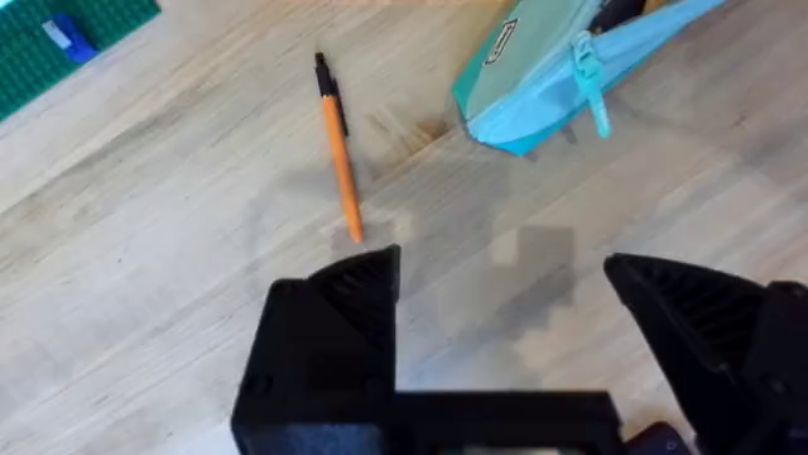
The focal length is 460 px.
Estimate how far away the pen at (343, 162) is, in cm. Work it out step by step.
Real span ≈ 14.7 cm
Opposite edges: (320, 52), (360, 242)
Span in pixels = sqrt((360 - 320)^2 + (242 - 52)^2) = 194 px
Distance = focal length * real span / span in pixels = 460 * 14.7 / 194 = 34.9 cm
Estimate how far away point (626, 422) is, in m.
0.369
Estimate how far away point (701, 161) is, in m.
0.365
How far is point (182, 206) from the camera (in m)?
0.355
